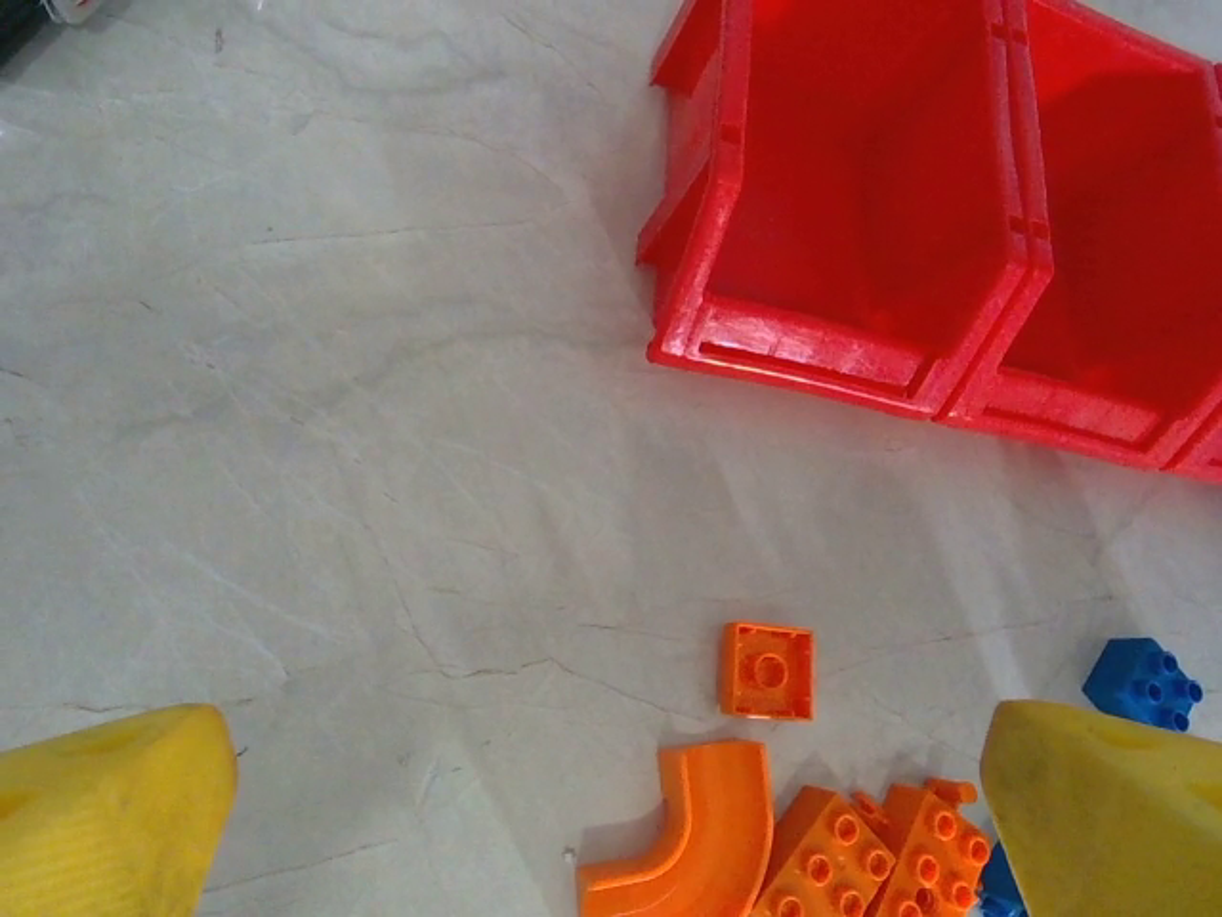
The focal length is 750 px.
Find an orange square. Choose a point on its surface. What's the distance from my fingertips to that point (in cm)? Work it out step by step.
Where the fingertips would meet: at (606, 744), depth: about 9.3 cm
Orange square: at (766, 660), depth: about 26.7 cm
Forward = object depth - fingertip depth = 26.7 - 9.3 = 17.4 cm
Right of the fingertips: about 5.9 cm
Down from the fingertips: about 3.6 cm
Straight-line distance = sqrt(forward^2 + right^2 + down^2) = sqrt(17.4^2 + 5.9^2 + 3.6^2) = 18.7 cm
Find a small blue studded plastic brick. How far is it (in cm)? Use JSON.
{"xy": [1135, 682], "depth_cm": 30.5}
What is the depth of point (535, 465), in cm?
26.8
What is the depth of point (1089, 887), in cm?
7.5
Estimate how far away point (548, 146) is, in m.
0.304
